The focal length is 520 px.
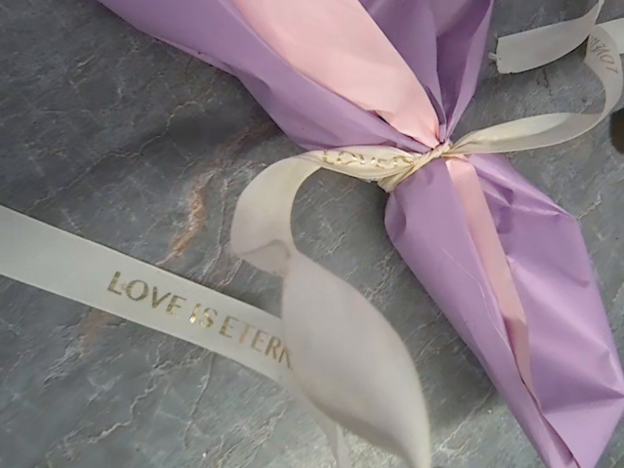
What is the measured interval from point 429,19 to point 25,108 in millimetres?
196

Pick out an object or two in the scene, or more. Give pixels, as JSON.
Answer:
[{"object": "cream printed ribbon", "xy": [348, 364]}]

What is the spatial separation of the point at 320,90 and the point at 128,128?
0.103 m

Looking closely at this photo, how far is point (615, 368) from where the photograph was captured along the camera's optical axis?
0.249 meters

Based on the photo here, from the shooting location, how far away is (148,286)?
275 mm

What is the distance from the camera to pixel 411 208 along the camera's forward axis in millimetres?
264

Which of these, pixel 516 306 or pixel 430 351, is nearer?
pixel 516 306

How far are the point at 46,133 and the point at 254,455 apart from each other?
0.575ft

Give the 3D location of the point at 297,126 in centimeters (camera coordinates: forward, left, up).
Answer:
(25.1, 0.5, 4.8)

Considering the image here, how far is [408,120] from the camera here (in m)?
0.251

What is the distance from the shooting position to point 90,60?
0.276m

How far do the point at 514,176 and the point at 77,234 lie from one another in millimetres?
218

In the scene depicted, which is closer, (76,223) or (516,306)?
(516,306)

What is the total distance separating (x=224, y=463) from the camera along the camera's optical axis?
27.8 cm

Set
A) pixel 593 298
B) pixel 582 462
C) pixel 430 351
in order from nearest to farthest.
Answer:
pixel 582 462 → pixel 593 298 → pixel 430 351

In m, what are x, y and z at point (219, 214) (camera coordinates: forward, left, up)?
(0.286, 0.044, 0.010)

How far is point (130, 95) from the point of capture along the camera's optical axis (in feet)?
0.917

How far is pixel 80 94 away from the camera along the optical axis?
27.4 cm
